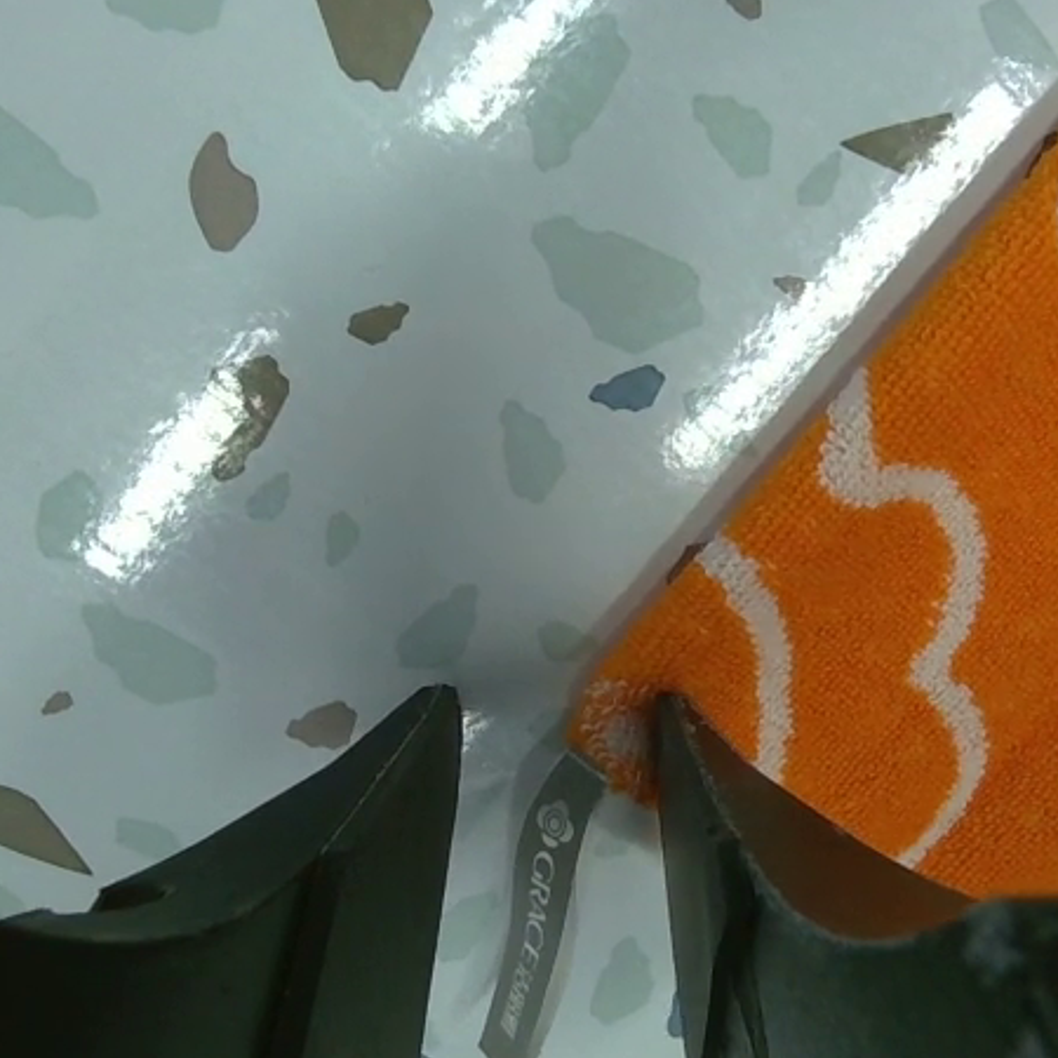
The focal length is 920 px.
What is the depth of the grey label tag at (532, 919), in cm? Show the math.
Physical size: about 1.0 cm
Edge pixels: (510, 914), (565, 926)
Size in pixels = sqrt((565 - 510)^2 + (926 - 914)^2) = 56 px
Distance = focal length * physical size / size in pixels = 920 * 1.0 / 56 = 16.4 cm
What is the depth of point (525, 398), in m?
0.136
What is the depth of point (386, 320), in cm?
13.0
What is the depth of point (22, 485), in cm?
12.9
